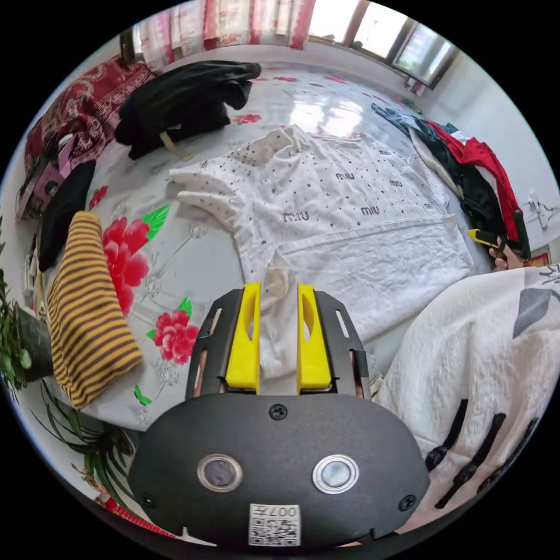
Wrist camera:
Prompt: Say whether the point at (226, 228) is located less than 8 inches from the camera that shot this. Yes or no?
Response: No

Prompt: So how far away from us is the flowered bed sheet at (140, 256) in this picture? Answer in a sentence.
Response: The depth of the flowered bed sheet at (140, 256) is 11.9 inches.

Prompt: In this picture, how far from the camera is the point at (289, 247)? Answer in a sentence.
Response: Along the camera's viewing axis, the point at (289, 247) is 13.5 inches out.

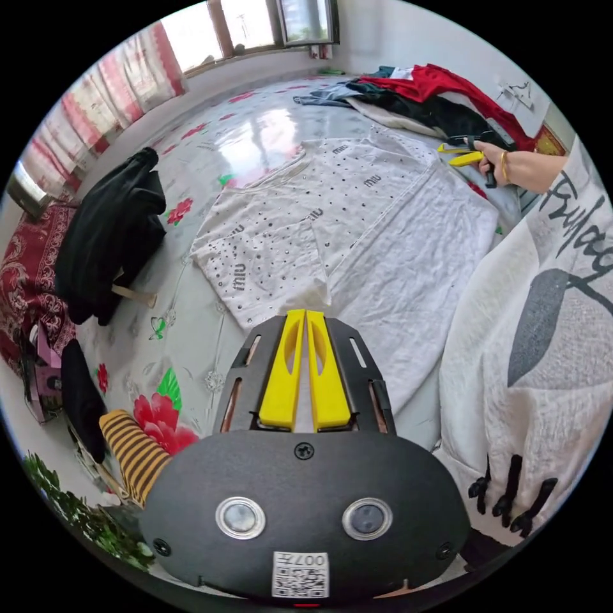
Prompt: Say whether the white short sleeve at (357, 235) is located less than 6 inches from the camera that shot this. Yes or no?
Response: No

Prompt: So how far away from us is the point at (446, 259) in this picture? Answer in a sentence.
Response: The depth of the point at (446, 259) is 13.3 inches.

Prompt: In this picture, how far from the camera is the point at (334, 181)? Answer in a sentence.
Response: Along the camera's viewing axis, the point at (334, 181) is 16.1 inches out.

